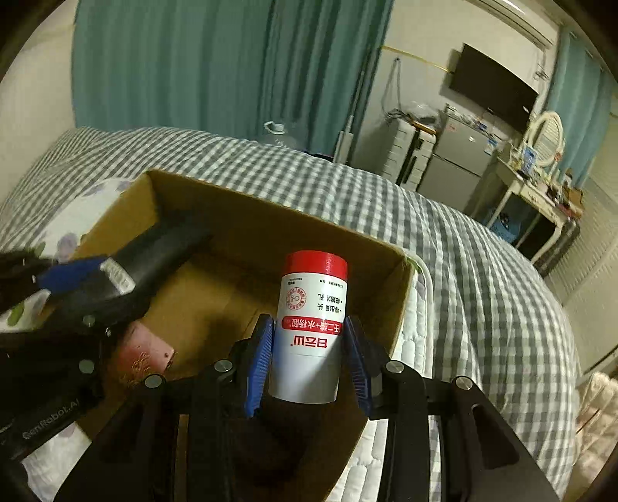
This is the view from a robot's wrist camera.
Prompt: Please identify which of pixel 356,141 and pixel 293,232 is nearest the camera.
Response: pixel 293,232

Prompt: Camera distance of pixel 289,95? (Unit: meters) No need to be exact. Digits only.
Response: 1.7

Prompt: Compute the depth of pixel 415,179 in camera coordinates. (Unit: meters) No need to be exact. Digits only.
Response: 1.5

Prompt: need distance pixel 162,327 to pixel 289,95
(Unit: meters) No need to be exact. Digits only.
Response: 2.1

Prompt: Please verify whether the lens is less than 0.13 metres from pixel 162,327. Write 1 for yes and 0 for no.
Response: 0

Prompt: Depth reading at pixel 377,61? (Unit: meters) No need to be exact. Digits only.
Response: 1.3

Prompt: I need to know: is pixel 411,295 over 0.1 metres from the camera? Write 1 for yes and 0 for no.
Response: 1

